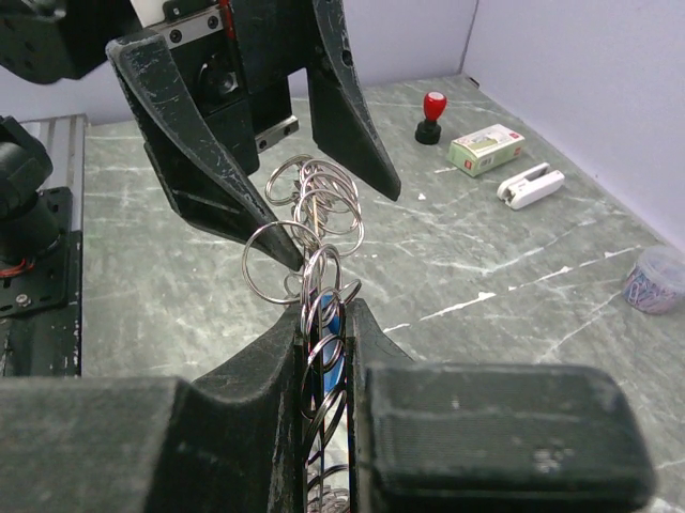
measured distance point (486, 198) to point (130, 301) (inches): 19
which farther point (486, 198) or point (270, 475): point (486, 198)
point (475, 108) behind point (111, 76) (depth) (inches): 5
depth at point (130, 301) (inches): 18
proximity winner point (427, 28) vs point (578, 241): point (578, 241)
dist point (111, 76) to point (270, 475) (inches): 30
